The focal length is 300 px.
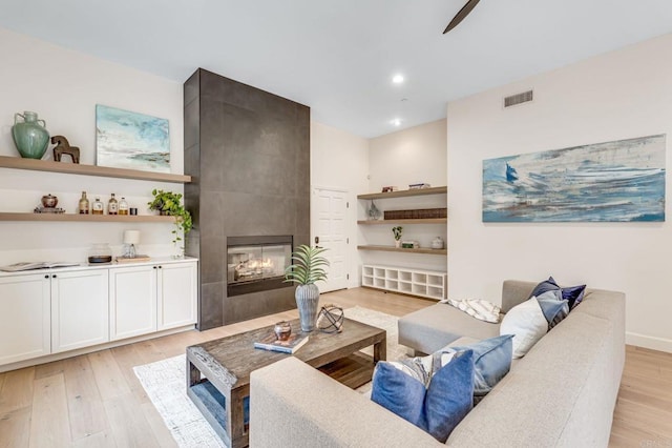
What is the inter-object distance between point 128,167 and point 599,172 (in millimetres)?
5399

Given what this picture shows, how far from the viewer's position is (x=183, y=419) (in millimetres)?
2041

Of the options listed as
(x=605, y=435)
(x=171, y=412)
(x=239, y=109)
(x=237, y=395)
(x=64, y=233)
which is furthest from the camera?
(x=239, y=109)

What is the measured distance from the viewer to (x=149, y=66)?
12.0 ft

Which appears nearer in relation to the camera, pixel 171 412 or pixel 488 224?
pixel 171 412

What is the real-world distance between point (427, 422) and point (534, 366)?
451 millimetres

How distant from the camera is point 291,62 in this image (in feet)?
11.8

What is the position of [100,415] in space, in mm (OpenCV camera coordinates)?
(-1615, 1313, 2088)

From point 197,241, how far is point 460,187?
3732 millimetres

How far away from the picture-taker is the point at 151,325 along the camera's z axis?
11.2 feet

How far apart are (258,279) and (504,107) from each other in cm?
411

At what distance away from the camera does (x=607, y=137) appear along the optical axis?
133 inches

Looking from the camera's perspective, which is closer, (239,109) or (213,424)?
(213,424)

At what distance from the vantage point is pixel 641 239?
3.19m

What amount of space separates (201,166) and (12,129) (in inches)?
66.4

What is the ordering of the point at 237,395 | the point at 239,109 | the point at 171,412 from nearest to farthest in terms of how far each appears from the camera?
the point at 237,395
the point at 171,412
the point at 239,109

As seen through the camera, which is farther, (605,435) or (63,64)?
(63,64)

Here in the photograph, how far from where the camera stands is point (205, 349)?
2203mm

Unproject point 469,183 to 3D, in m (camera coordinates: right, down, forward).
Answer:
(1.96, -0.59, 4.46)

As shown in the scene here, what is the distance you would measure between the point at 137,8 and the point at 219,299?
3106mm

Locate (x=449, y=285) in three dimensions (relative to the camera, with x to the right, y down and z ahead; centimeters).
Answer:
(173, 94, 464)

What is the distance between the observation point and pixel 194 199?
382 cm

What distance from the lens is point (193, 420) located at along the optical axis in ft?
6.66
